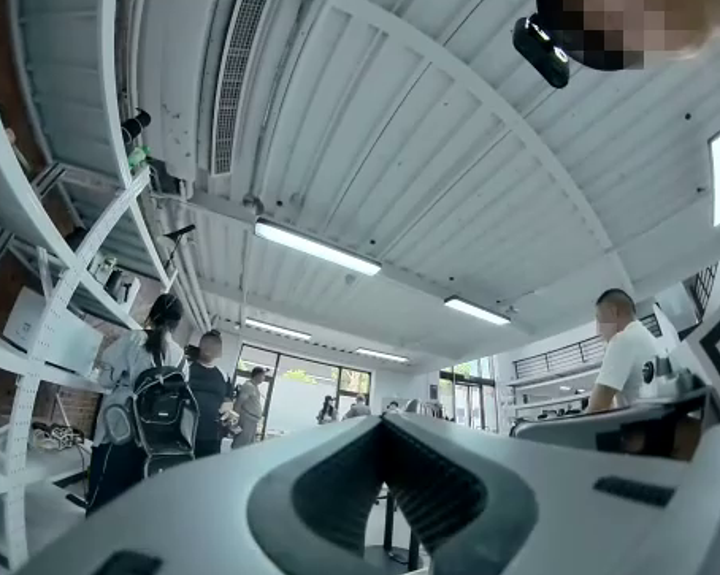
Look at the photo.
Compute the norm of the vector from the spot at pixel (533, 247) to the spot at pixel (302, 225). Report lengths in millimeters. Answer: 2549 mm
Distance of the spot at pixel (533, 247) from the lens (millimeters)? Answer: 2266 mm
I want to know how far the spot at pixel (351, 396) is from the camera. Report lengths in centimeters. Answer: 474.3 cm
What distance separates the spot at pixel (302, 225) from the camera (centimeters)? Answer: 244.7 cm
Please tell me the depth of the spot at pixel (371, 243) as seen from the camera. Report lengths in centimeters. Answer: 257.3 cm
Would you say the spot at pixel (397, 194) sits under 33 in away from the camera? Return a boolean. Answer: False
